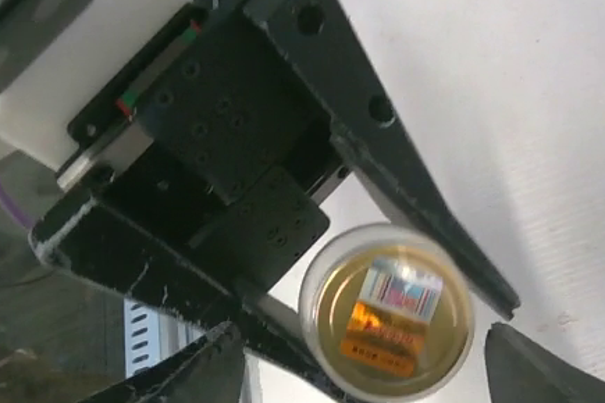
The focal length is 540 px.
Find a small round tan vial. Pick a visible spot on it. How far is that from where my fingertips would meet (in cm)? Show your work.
Where the fingertips would meet: at (365, 333), depth ~ 14.9 cm
Small round tan vial: at (385, 313), depth ~ 12.7 cm
Forward = object depth - fingertip depth = 12.7 - 14.9 = -2.2 cm
Right of the fingertips ~ 0.5 cm
Down from the fingertips ~ -0.7 cm
Total distance = sqrt(forward**2 + right**2 + down**2) = sqrt((-2.2)**2 + 0.5**2 + (-0.7)**2) = 2.4 cm
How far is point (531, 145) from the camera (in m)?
0.326
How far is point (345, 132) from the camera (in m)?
0.157
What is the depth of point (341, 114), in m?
0.153
